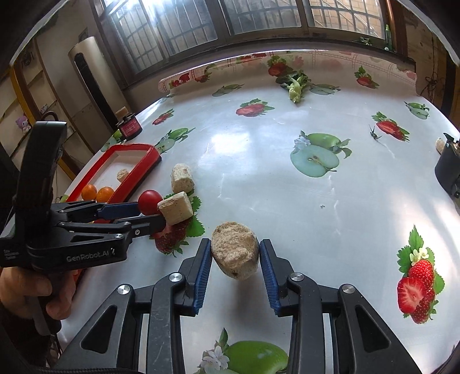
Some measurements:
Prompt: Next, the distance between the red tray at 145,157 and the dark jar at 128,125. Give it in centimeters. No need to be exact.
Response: approx. 24 cm

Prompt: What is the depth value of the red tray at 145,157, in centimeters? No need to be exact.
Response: approx. 24 cm

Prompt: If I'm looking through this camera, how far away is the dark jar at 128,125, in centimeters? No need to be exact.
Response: approx. 38 cm

